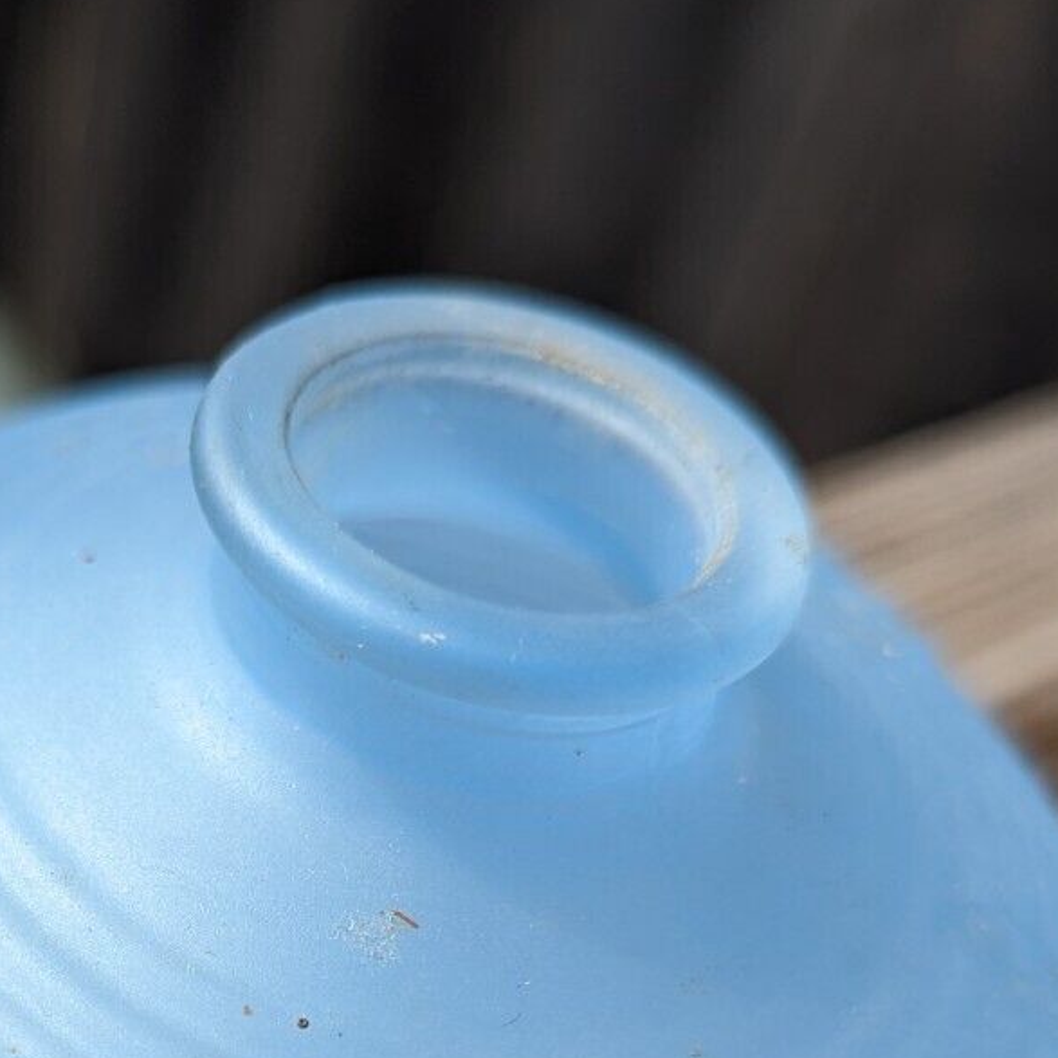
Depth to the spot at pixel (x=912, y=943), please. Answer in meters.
0.336 meters
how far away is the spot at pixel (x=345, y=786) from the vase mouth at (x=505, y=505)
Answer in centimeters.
4.1 centimeters
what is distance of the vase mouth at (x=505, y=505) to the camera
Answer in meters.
0.349 meters
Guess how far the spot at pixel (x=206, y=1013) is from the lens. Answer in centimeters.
31.6 centimeters
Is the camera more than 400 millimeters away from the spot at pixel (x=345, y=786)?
No
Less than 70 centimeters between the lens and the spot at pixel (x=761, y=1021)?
Yes
